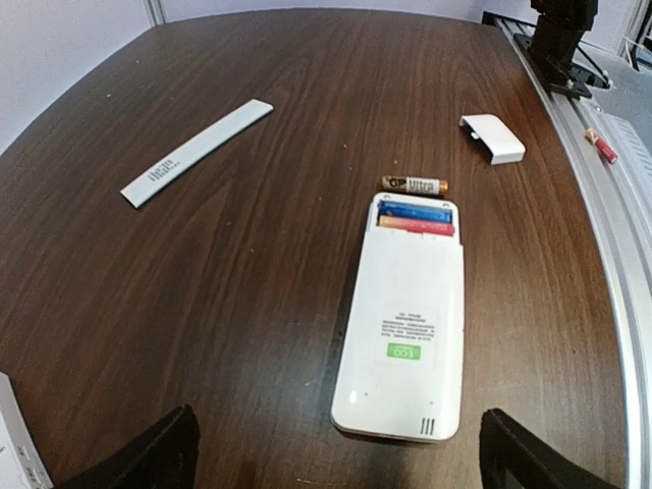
Looking from the camera, on which side of the blue battery at (409, 211) would you find the white strip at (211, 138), left or right?
A. right B. left
B

Quick one: tapping the blue battery at (409, 211) to move it farther from the white strip. right or left side, as seen in the image?
A. left B. right
A

